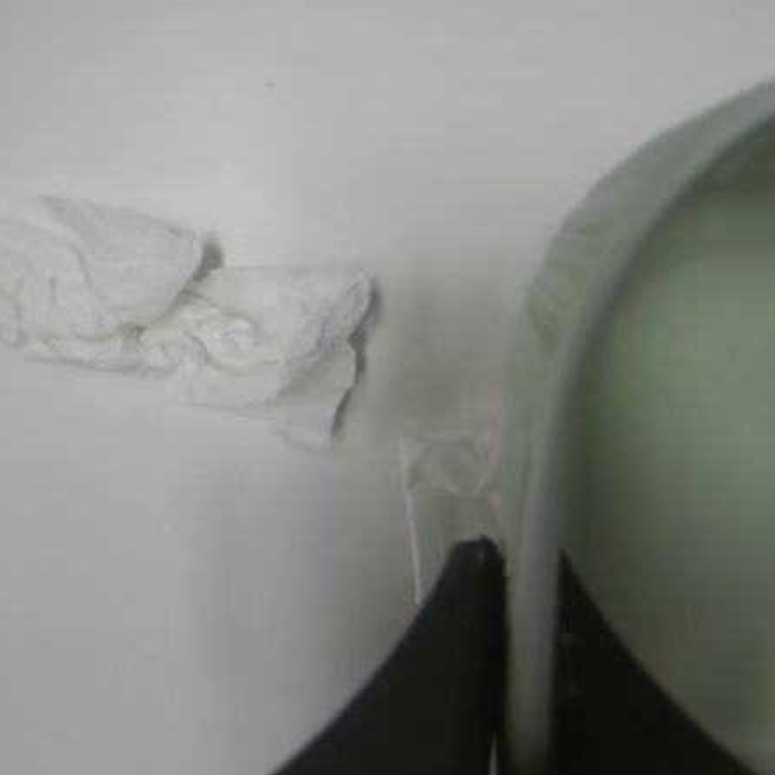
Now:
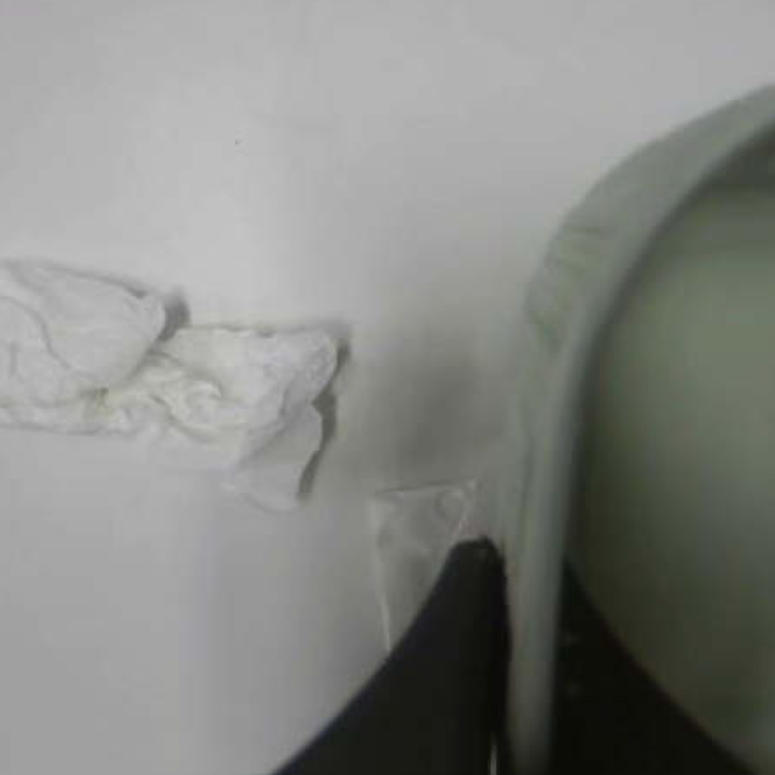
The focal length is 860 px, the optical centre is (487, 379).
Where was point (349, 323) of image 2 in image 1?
[379, 265]
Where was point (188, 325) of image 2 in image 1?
[222, 266]
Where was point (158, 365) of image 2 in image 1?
[193, 304]
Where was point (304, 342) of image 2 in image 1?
[338, 279]
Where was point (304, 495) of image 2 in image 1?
[337, 432]
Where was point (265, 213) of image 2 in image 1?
[298, 154]
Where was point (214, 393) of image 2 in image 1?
[250, 331]
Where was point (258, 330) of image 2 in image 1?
[291, 269]
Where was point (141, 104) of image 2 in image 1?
[176, 44]
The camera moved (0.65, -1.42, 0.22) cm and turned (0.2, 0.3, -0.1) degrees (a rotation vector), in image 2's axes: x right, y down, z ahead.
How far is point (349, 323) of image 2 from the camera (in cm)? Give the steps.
Match in image 1: (379, 265)
Lens distortion: small
Corrected for the turn = (379, 265) rotated by (-0.2, -0.3, 0.1) degrees = (375, 268)
Shift in y = 268 - 323 = -55 px
Pixels from centre = 268 - 379 = -111 px
Depth = (focal length × move down - pixels from centre × move ahead) / shift = (860 × (-1.42) - (-111) × 0.22) / (-55) = (-1221.2 - (-24.42)) / (-55) = -1196.78 / (-55) = 21.8 cm
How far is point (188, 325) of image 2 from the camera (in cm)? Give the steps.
Match in image 1: (222, 266)
Lens distortion: small
Corrected for the turn = (222, 266) rotated by (-0.2, -0.3, 0.1) degrees = (217, 268)
Shift in y = 268 - 325 = -57 px
Pixels from centre = 268 - 379 = -111 px
Depth = (focal length × move down - pixels from centre × move ahead) / shift = (860 × (-1.42) - (-111) × 0.22) / (-57) = (-1221.2 - (-24.42)) / (-57) = -1196.78 / (-57) = 21.0 cm
